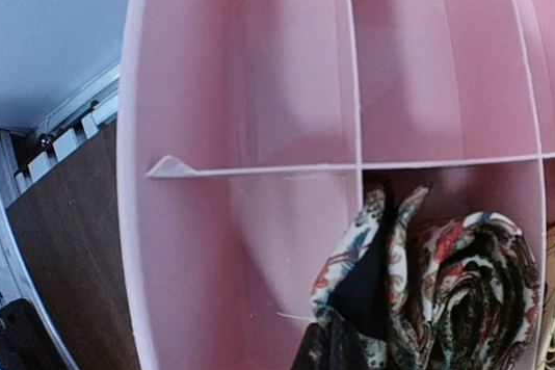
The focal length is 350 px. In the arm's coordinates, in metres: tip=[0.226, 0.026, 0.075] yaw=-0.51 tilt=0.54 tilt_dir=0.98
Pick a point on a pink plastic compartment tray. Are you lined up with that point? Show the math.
Pink plastic compartment tray: at (320, 43)
Where the gripper would land: (325, 283)
Offset right in the picture ≈ -0.001 m
Offset up in the picture ≈ 0.115 m
Picture right, in the arm's axes = (cos(yaw), sin(yaw)) = (cos(-0.51), sin(-0.51)) = (0.873, -0.488)
Picture up, in the arm's axes = (-sin(yaw), cos(yaw)) = (0.488, 0.873)
Move = offset right × picture right + offset up × picture up = -0.001 × (0.873, -0.488) + 0.115 × (0.488, 0.873) = (0.055, 0.101) m
New position = tip + move = (0.226, 0.026) + (0.055, 0.101) = (0.281, 0.127) m
Length of the move = √(0.055² + 0.101²) = 0.115 m
Lined up (within 0.02 m)? 0.115 ≥ 0.02, so no
